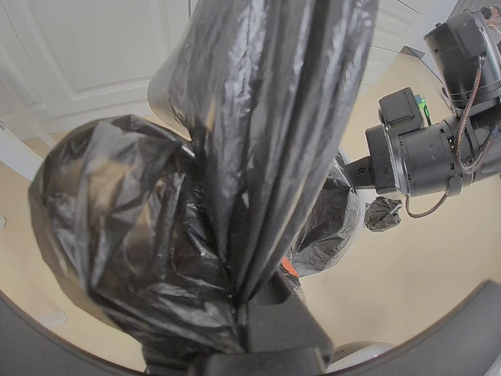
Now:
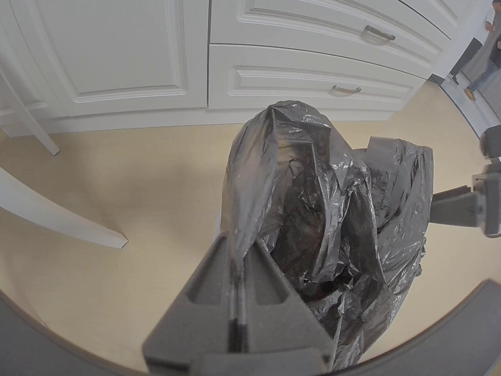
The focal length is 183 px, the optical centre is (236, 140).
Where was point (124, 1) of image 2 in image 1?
[114, 4]
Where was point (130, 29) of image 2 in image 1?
[120, 28]
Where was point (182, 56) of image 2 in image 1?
[168, 48]
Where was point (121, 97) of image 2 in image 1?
[115, 90]
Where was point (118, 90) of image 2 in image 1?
[113, 84]
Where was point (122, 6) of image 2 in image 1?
[112, 8]
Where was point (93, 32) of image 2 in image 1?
[87, 34]
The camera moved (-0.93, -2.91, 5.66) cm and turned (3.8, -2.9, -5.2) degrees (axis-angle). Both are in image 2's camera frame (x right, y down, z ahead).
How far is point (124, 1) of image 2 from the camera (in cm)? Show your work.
Same point in image 1: (114, 4)
Lens distortion: too large to triangulate
Depth by eye ≈ 23.4 cm
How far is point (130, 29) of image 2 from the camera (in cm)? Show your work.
Same point in image 1: (120, 28)
Lens distortion: too large to triangulate
Depth by eye ≈ 27.8 cm
